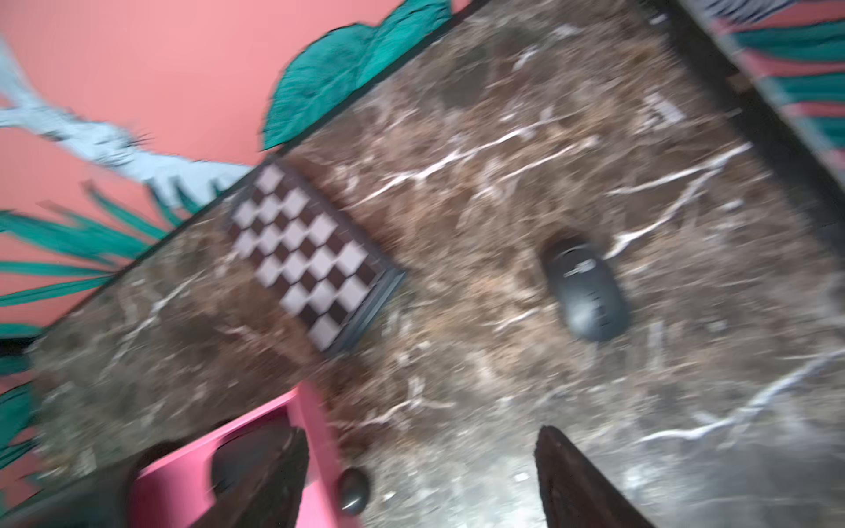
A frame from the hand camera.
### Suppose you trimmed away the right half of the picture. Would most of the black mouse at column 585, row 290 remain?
No.

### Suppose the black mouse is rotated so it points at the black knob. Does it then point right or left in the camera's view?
Left.

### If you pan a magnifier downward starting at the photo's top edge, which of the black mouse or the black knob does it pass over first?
The black mouse.

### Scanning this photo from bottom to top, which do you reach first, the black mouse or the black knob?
The black knob.

